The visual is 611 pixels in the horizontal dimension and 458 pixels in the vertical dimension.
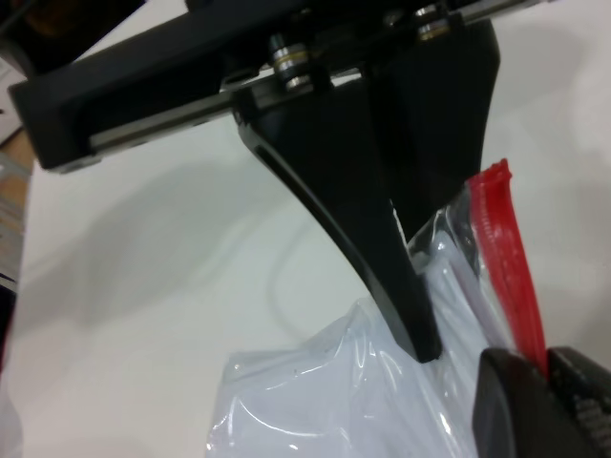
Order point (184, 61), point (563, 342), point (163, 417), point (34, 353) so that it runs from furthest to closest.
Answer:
point (34, 353) → point (163, 417) → point (563, 342) → point (184, 61)

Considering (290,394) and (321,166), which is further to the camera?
(290,394)

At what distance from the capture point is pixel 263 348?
0.953ft

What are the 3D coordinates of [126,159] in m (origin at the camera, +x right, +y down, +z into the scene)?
(-0.138, -0.059, 0.464)

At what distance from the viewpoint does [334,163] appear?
12.4 cm

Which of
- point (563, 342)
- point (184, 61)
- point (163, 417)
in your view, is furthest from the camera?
point (163, 417)

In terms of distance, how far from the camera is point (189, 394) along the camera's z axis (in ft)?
0.995

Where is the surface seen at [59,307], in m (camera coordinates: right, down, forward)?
(-0.170, 0.052, 0.414)

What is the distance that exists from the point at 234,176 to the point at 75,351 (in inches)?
6.01

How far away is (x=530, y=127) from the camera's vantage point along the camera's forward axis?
267mm

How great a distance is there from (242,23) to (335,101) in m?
0.024

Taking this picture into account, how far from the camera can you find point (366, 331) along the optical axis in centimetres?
25.2

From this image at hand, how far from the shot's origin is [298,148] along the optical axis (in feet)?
0.402

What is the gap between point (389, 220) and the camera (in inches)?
5.12

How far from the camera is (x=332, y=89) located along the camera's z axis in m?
0.122

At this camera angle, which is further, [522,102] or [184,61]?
[522,102]

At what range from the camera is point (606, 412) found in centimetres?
10.3

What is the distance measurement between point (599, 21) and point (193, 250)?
249mm

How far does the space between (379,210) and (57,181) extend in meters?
0.452

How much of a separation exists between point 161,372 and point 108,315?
0.076 m

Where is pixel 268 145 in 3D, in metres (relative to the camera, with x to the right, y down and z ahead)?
(-0.007, -0.019, 0.122)

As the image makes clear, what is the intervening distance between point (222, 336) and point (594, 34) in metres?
0.234

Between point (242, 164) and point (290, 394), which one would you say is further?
point (242, 164)
